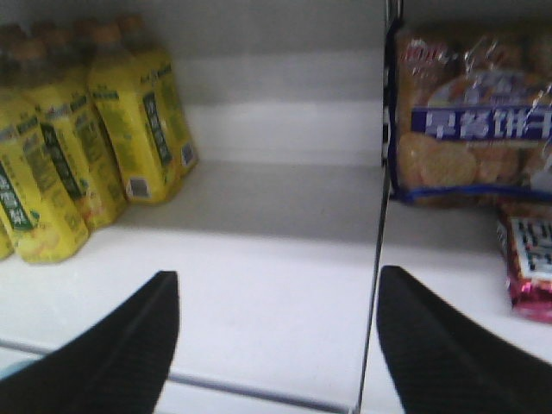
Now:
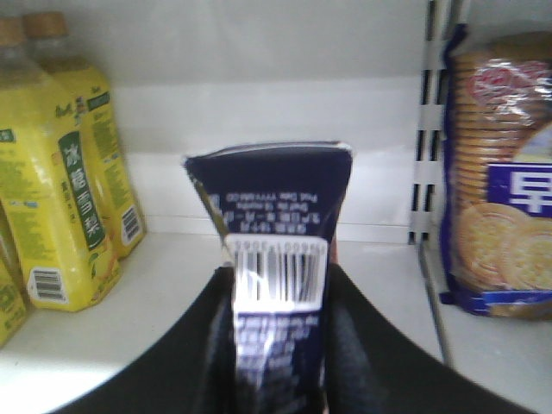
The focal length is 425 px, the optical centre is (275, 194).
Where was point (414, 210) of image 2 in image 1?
[384, 142]
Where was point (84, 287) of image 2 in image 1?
[160, 189]
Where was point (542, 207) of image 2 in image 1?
[443, 134]
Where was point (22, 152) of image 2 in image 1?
[122, 105]
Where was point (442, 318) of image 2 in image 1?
[387, 207]
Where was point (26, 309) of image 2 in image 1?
[125, 202]
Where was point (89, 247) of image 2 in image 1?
[162, 165]
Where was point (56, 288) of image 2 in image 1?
[143, 189]
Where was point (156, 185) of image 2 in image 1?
[203, 126]
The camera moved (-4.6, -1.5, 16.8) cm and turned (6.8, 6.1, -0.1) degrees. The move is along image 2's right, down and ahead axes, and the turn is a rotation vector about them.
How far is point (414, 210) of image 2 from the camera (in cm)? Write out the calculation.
Match in image 1: (384, 142)
Lens distortion: small
With the camera's turn undone = (384, 142) rotated by (-6.8, -6.1, 0.1) degrees = (336, 193)
Parallax in x = 336 - 414 = -78 px
Pixels from centre = 336 - 275 = 61 px
Depth = (focal length * move right - pixels from centre * move ahead) / parallax = (425 * (-4.6) - 61 * 16.8) / (-78) = (-1955 - 1024.8) / (-78) = -2979.8 / (-78) = 38.2 cm
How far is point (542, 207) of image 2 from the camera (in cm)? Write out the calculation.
Match in image 1: (443, 134)
Lens distortion: small
With the camera's turn undone = (443, 134) rotated by (-6.8, -6.1, 0.1) degrees = (391, 186)
Parallax in x = 391 - 542 = -151 px
Pixels from centre = 391 - 275 = 116 px
Depth = (focal length * move right - pixels from centre * move ahead) / parallax = (425 * (-4.6) - 116 * 16.8) / (-151) = (-1955 - 1948.8) / (-151) = -3903.8 / (-151) = 25.9 cm
